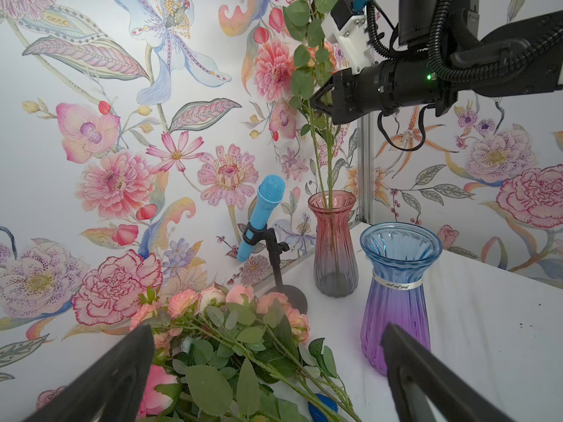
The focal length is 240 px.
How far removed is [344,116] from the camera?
1.116 feet

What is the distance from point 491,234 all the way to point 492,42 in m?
0.555

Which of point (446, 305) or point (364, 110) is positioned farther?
point (446, 305)

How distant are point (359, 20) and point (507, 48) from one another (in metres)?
0.167

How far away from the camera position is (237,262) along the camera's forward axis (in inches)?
23.69

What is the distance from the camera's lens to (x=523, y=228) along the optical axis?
576 millimetres

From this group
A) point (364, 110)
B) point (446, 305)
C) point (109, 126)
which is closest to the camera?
point (364, 110)

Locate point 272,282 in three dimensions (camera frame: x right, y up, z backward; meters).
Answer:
(-0.025, -0.174, -0.626)

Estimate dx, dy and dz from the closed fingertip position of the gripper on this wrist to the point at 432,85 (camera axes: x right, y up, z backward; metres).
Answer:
(0.170, 0.178, -0.171)

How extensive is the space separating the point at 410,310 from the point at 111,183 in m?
0.514

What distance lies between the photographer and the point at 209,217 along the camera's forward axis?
20.71 inches

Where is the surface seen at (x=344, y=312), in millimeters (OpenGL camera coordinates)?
(132, -203, -519)

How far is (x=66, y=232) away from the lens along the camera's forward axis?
376mm

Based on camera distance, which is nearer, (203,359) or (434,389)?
(434,389)

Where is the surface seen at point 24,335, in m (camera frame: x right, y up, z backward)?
(-0.428, -0.194, -0.373)

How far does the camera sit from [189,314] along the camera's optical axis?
0.430 metres

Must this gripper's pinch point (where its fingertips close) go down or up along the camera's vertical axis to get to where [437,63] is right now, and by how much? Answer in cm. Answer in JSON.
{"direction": "up", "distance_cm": 19.2}

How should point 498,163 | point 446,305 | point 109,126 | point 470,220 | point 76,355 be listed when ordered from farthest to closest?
point 470,220
point 498,163
point 446,305
point 76,355
point 109,126

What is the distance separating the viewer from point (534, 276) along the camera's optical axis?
0.590 m

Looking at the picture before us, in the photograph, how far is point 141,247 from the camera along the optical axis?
453 mm

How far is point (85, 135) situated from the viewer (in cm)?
36.3

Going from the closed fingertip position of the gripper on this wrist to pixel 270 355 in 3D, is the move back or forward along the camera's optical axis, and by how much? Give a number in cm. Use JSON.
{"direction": "forward", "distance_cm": 29.0}

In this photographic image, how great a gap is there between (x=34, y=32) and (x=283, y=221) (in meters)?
0.564

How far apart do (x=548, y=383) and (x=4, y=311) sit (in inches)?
32.56

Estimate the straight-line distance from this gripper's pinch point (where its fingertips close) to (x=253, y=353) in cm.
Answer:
32.7

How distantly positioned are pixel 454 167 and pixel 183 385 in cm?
74.3

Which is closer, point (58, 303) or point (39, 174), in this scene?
point (39, 174)
